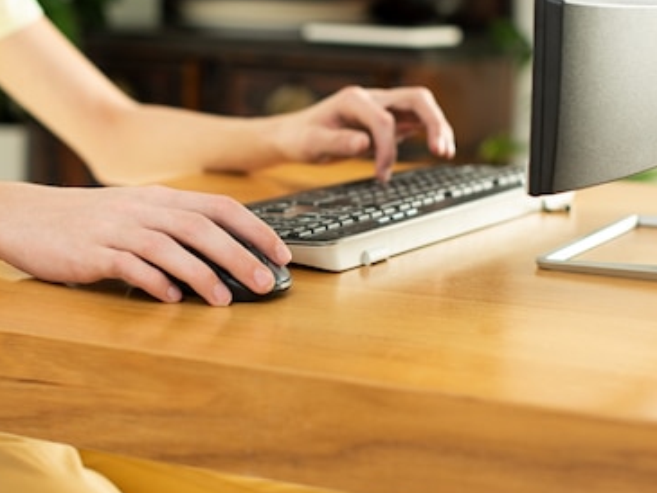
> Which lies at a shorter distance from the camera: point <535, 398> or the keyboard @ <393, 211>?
point <535, 398>
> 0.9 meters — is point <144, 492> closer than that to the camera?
No.
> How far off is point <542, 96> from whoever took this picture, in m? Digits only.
1.47
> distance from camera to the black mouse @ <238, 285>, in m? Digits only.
1.44
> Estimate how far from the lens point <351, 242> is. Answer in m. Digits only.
1.55
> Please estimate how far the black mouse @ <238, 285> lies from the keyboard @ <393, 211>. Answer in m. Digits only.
0.22
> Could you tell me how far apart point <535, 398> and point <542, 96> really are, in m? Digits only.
0.27
